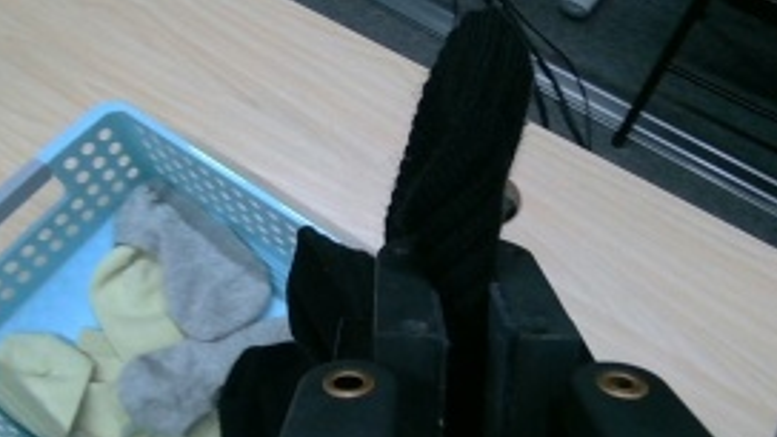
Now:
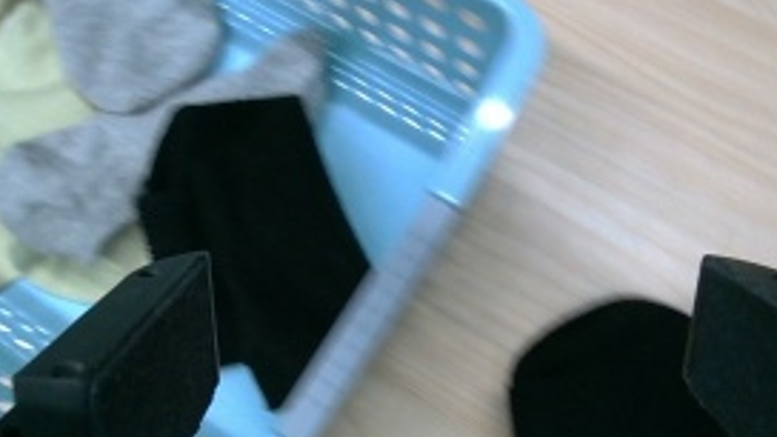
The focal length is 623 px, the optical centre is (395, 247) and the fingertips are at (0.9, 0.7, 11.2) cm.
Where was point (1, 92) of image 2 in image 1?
[119, 316]
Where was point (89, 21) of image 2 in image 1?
[189, 278]
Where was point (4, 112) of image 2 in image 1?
[121, 331]
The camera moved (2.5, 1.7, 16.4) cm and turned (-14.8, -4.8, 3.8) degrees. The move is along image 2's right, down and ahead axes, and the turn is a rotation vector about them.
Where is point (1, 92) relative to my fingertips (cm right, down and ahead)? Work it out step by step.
Same point in image 1: (119, 316)
Lens distortion: small
Corrected for the turn = (119, 316) rotated by (14.8, 4.8, -3.8) degrees = (179, 171)
Parallax in x = 179 - 1 = 178 px
Pixels from centre = 179 - 395 = -216 px
Depth = (focal length * move right - pixels from centre * move ahead) / parallax = (623 * 2.5 - (-216) * 16.4) / 178 = (1557.5 - (-3542.4)) / 178 = 5099.9 / 178 = 28.7 cm
Right of the camera ~ -18.4 cm
Down from the camera ~ -7.2 cm
Offset = (right, down, depth) - fingertips = (-18.4, -7.2, 28.7) - (0.9, 0.7, 11.2) = (-19.3, -7.9, 17.5) cm
Between the fingers? no
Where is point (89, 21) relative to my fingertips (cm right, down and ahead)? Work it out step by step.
Same point in image 1: (189, 278)
Lens distortion: small
Corrected for the turn = (189, 278) rotated by (14.8, 4.8, -3.8) degrees = (240, 128)
Parallax in x = 240 - 89 = 151 px
Pixels from centre = 240 - 395 = -155 px
Depth = (focal length * move right - pixels from centre * move ahead) / parallax = (623 * 2.5 - (-155) * 16.4) / 151 = (1557.5 - (-2542)) / 151 = 4099.5 / 151 = 27.1 cm
Right of the camera ~ -13.5 cm
Down from the camera ~ -10.0 cm
Offset = (right, down, depth) - fingertips = (-13.5, -10.0, 27.1) - (0.9, 0.7, 11.2) = (-14.4, -10.7, 15.9) cm
Between the fingers? no
